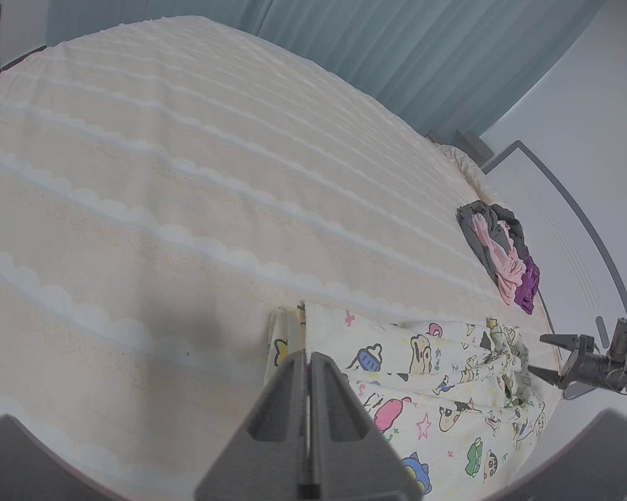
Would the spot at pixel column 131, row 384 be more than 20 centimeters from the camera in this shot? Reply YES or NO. NO
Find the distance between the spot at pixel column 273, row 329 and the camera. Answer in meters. approximately 0.145 meters
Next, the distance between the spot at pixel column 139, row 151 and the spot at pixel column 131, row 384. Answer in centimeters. approximately 19.7 centimeters
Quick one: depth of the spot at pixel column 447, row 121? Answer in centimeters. approximately 132.7 centimeters
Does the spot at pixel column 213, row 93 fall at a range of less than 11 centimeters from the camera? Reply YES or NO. NO
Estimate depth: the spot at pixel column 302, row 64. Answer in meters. approximately 0.677 meters
